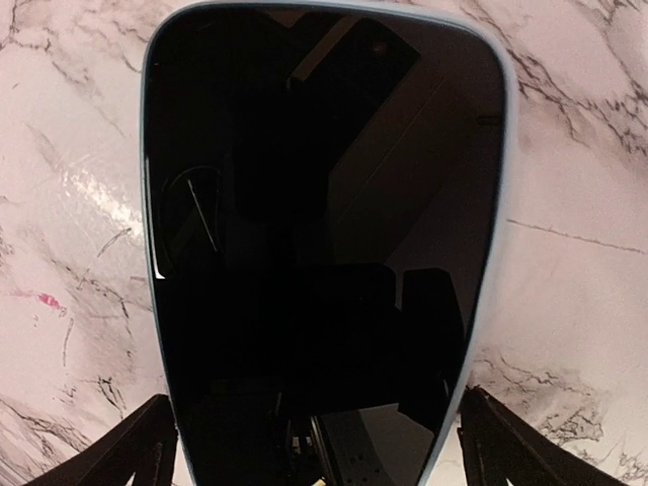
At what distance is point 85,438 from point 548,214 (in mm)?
178

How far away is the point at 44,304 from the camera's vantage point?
87 mm

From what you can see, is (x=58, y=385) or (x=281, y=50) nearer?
(x=281, y=50)

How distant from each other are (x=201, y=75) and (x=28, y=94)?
0.189 feet

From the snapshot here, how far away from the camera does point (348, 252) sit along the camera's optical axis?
0.256ft

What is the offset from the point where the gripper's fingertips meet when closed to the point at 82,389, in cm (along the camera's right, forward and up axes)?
(-8.2, 0.1, 0.0)

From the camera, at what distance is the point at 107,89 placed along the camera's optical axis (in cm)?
7.1

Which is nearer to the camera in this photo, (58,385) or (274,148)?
(274,148)

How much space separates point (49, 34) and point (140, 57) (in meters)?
0.035

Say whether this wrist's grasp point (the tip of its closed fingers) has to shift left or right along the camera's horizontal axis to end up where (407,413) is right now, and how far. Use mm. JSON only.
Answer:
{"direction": "right", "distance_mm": 25}

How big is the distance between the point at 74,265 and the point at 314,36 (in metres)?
0.086

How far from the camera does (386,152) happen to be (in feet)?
0.236

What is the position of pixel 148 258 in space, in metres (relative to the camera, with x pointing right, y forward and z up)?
(-0.042, 0.082, -0.005)

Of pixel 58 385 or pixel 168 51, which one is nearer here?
pixel 168 51

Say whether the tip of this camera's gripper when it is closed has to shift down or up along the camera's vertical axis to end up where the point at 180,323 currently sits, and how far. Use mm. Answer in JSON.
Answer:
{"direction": "up", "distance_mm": 31}

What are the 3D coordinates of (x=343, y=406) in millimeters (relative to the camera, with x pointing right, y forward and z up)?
(8, 88, -45)

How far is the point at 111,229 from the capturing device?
8.0 centimetres

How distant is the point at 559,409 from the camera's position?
97 millimetres

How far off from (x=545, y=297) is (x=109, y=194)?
0.122m

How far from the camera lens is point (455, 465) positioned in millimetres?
103

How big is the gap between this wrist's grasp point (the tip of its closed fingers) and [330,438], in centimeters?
0.8

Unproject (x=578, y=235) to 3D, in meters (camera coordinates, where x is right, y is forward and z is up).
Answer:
(0.075, 0.080, 0.001)

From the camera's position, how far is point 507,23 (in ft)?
0.216

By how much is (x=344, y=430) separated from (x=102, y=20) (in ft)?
0.428

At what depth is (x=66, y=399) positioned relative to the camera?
0.097 meters
